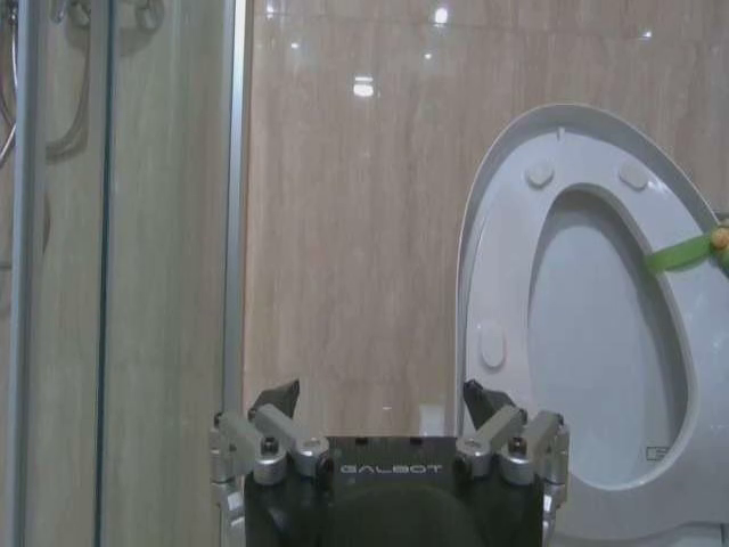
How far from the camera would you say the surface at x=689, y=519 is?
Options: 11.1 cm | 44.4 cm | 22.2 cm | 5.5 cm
44.4 cm
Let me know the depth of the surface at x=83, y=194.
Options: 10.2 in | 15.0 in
15.0 in
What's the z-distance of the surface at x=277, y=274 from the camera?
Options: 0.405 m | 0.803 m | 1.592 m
0.803 m
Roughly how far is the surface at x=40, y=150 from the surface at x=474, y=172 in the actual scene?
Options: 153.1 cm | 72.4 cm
72.4 cm
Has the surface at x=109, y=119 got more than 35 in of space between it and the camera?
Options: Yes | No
No
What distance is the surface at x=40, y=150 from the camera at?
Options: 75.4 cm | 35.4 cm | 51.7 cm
35.4 cm
